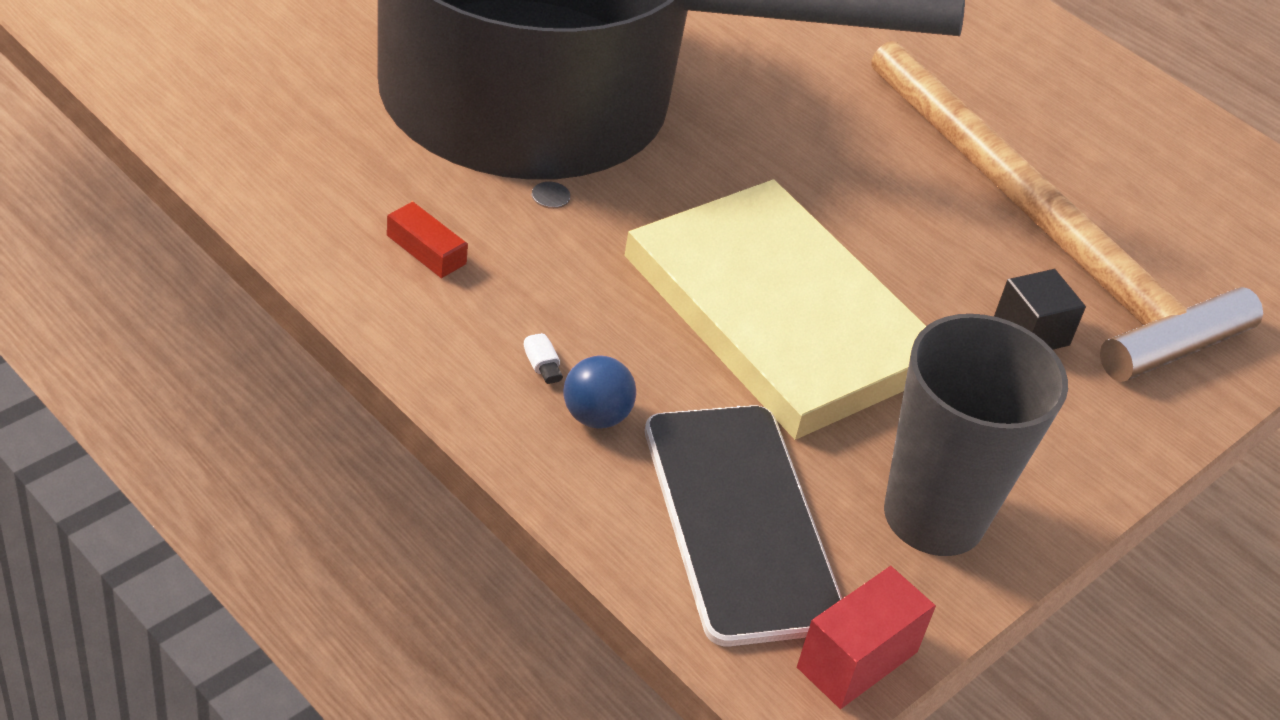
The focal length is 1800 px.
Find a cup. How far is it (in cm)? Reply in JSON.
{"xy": [959, 450], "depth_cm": 88.8}
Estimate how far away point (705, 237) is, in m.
1.083
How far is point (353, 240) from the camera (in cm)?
107.3
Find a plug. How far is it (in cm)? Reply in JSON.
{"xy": [543, 357], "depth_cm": 100.8}
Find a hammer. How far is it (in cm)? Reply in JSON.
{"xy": [1075, 234], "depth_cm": 112.9}
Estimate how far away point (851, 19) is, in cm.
108.8
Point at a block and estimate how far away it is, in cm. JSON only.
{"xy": [1042, 306], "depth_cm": 105.7}
